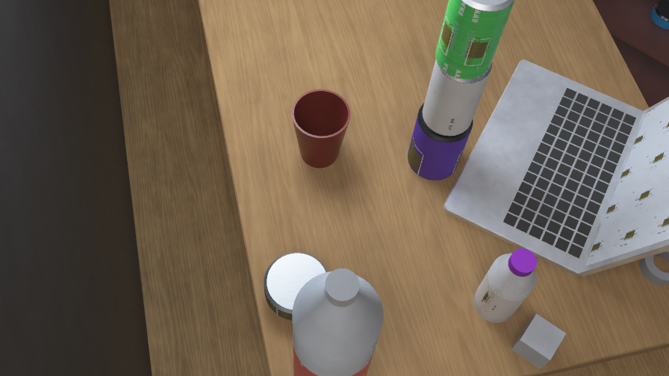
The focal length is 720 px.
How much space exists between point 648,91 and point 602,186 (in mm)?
1108

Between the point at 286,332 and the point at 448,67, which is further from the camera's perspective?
the point at 286,332

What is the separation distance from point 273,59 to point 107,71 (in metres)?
0.781

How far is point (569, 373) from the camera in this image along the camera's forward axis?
1.616 m

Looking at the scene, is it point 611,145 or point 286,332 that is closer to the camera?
point 286,332

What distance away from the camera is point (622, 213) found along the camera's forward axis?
3.150 ft

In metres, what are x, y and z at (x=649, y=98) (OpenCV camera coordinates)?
(0.862, -0.244, 1.979)

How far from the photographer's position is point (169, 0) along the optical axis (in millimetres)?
2086

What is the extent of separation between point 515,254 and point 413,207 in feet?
0.705

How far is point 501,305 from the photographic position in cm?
88.5

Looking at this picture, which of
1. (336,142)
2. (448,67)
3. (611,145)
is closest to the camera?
(448,67)

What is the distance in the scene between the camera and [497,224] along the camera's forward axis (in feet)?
3.266

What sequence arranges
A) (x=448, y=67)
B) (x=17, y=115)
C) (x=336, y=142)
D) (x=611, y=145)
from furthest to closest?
(x=611, y=145), (x=336, y=142), (x=17, y=115), (x=448, y=67)

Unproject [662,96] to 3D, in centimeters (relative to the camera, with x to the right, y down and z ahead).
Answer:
(90.2, -25.1, 198.5)

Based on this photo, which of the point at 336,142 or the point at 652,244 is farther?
the point at 336,142

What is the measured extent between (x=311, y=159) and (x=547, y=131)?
0.355 meters

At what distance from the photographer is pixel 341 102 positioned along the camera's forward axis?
0.982m

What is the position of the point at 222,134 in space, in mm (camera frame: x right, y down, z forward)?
(-292, -139, 1876)

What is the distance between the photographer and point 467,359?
91.6 centimetres

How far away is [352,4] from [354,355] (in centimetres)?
69.1

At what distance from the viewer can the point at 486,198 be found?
1.014m

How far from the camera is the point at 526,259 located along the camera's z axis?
82.8 centimetres

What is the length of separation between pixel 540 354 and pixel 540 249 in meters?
0.158
